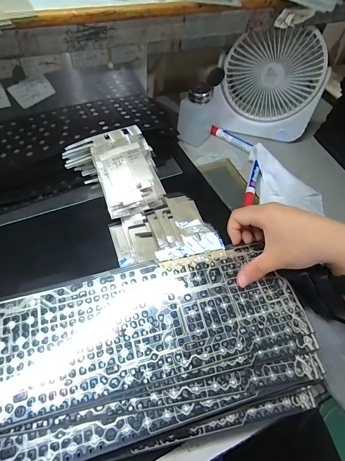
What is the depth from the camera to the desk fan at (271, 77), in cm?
50.3
